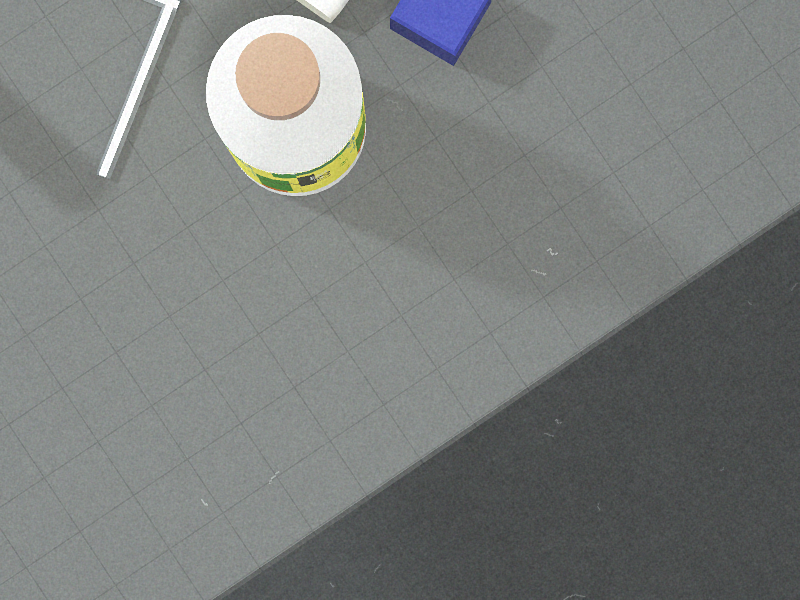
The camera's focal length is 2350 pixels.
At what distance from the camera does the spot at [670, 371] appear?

1.711 meters

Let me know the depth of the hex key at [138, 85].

0.988 meters

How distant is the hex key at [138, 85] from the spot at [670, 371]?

0.798 meters

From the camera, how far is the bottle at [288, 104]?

0.837 meters

